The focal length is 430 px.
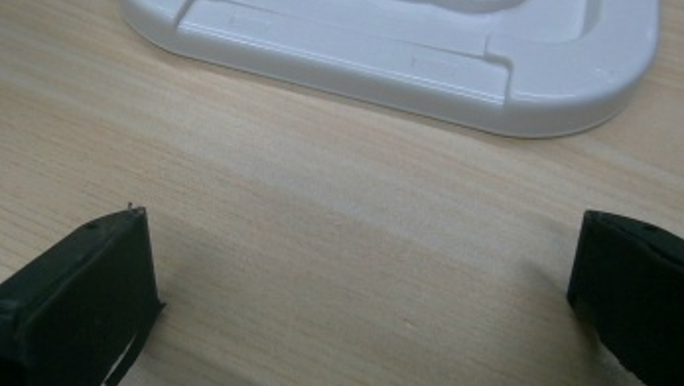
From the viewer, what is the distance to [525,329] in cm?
9.5

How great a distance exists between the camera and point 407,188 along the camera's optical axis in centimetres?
11.1

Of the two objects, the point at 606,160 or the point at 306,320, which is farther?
the point at 606,160

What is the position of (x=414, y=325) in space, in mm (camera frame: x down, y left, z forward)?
(29, -16, 95)

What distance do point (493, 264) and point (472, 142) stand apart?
34mm

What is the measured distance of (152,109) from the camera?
120 mm

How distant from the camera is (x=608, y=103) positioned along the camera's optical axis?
11.4 cm

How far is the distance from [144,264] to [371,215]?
0.175 feet

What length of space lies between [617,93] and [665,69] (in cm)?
3.3

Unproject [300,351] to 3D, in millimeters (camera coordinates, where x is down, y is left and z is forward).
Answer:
(34, 9, 91)

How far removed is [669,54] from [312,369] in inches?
5.53

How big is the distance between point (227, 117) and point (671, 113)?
0.410 feet

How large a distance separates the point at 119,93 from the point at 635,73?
141 millimetres

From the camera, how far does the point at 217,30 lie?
120mm

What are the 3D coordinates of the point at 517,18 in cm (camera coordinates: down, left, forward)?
(-5.3, -5.3, 13.1)

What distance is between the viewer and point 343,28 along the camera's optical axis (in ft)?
0.399

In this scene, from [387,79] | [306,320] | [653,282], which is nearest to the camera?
[653,282]

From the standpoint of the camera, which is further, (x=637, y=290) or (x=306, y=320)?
(x=306, y=320)

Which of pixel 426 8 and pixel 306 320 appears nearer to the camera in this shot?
pixel 306 320

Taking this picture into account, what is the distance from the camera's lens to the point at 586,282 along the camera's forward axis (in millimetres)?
82

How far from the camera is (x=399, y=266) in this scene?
3.96 inches

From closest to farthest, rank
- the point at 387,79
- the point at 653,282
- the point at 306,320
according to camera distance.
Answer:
the point at 653,282, the point at 306,320, the point at 387,79

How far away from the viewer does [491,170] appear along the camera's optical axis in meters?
0.114
